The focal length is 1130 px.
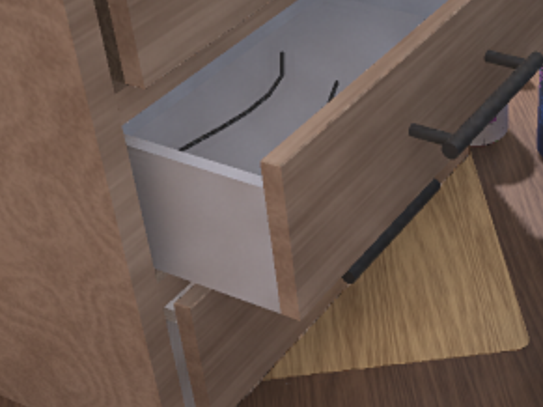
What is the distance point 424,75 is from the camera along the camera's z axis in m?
0.64

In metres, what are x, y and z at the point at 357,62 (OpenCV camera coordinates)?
(0.062, -0.100, 0.816)

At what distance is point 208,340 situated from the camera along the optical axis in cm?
67.3

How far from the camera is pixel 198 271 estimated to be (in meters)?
0.63

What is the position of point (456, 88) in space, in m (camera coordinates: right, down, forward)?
(0.111, -0.070, 0.684)

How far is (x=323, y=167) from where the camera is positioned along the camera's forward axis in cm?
57.5

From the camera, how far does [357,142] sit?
0.60m

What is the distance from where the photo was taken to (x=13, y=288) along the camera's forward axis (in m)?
0.69

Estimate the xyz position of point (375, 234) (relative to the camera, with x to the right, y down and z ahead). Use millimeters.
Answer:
(59, 17, 645)

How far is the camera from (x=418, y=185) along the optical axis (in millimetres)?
676

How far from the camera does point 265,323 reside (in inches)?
28.46

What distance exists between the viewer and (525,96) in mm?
1027
